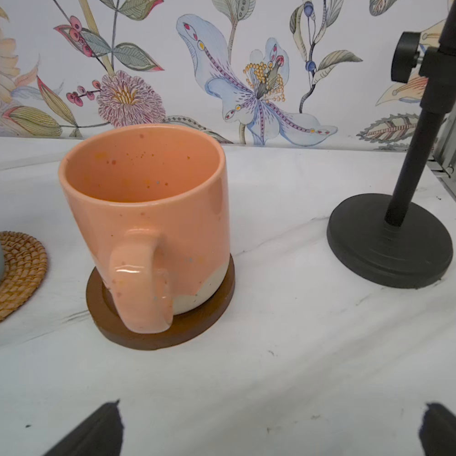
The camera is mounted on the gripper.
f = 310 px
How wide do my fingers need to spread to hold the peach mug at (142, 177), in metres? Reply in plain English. The true width of the peach mug at (142, 177) is 0.081 metres.
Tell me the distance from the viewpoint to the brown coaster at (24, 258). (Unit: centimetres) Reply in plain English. The estimated depth of the brown coaster at (24, 258) from the camera is 24.6 centimetres.
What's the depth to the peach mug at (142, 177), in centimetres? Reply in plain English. The peach mug at (142, 177) appears at a camera distance of 21.8 centimetres.
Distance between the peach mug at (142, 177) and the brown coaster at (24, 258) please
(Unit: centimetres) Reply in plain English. The peach mug at (142, 177) and the brown coaster at (24, 258) are 12.3 centimetres apart.
